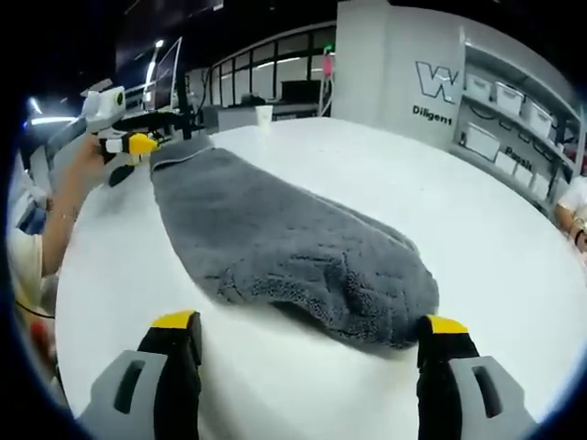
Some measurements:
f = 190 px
Give me the depth of the white table at (440,202). Measure in inches. Just the number. 10.5
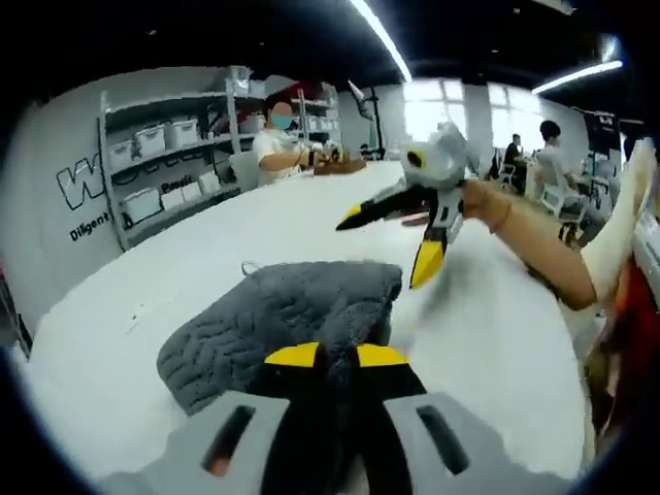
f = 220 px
Give me the depth of the large round white table at (485,340). Measure in inches. Just the number. 6.4
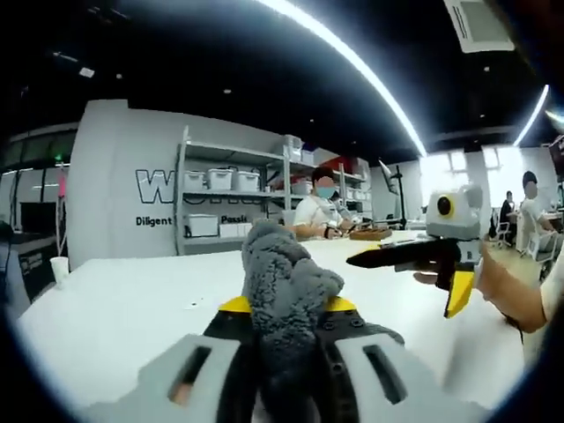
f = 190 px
Give me the depth of pixel (346,67). Measure in inches. Just the number. 71.0
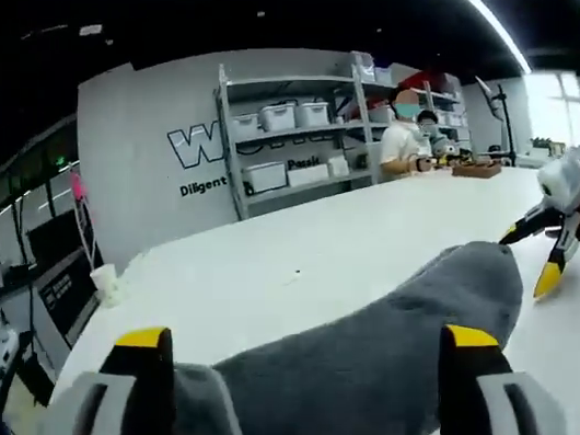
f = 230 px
Give me the depth of the towel at (366,348). Measure in inches. Just the number. 7.2
